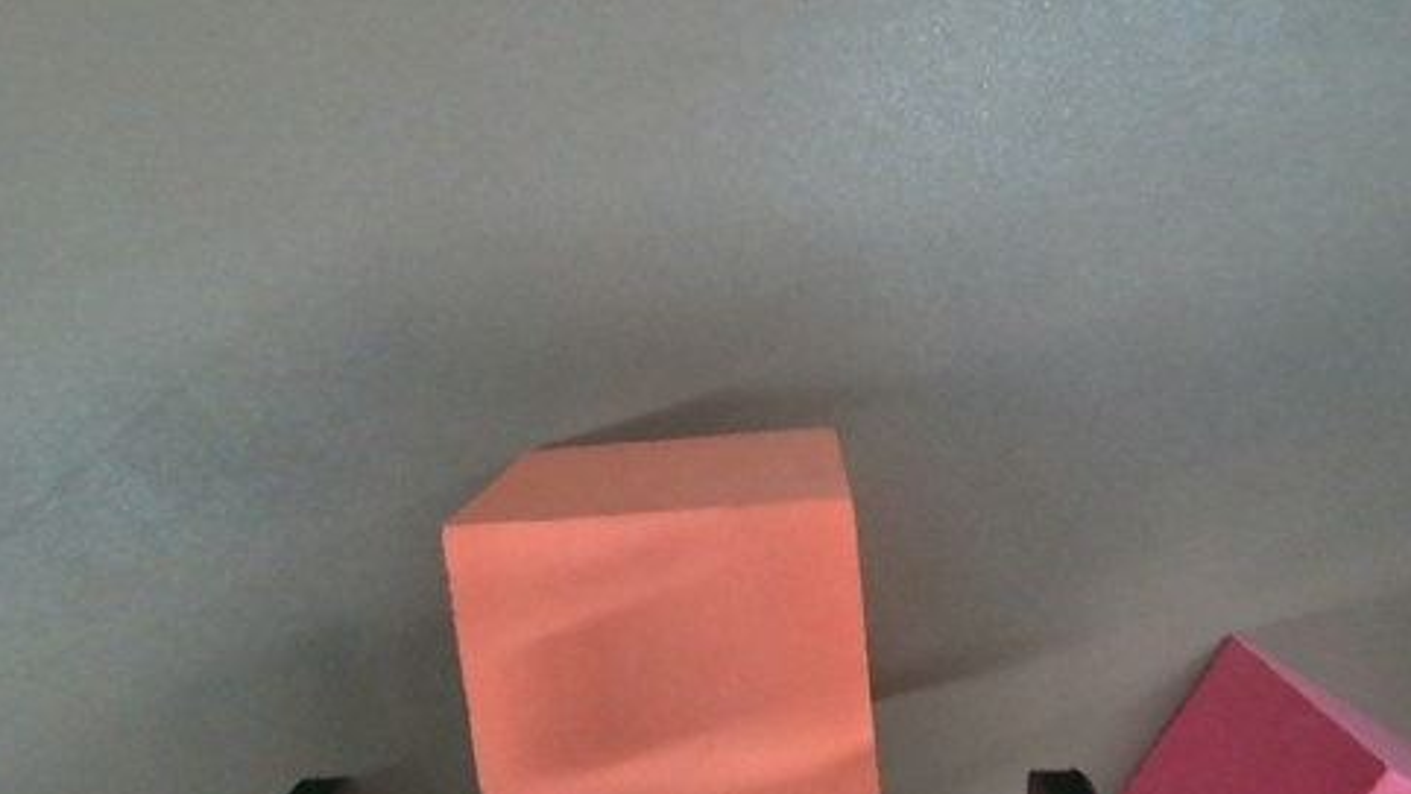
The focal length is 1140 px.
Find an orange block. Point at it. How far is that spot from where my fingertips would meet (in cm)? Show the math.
Where the fingertips would meet: at (696, 786), depth ≈ 16.4 cm
Orange block: at (657, 596), depth ≈ 17.4 cm
Ahead = object depth - fingertip depth = 17.4 - 16.4 = 1.0 cm
Right of the fingertips ≈ -0.7 cm
Down from the fingertips ≈ -2.6 cm
Distance = sqrt(ahead^2 + right^2 + down^2) = sqrt(1.0^2 + (-0.7)^2 + (-2.6)^2) = 2.9 cm
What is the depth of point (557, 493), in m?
0.190
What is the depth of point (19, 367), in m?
0.229
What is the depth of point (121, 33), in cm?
22.1
